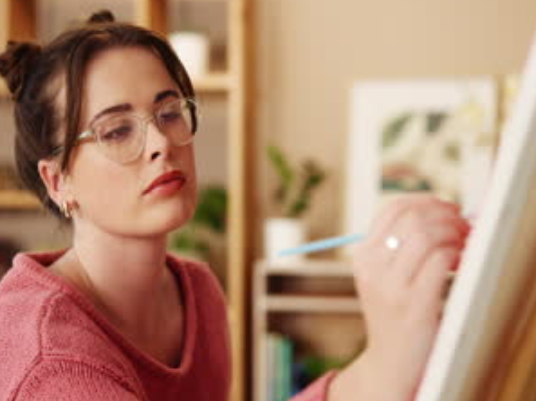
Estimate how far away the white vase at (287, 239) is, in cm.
314.3
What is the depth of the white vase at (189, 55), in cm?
311.7
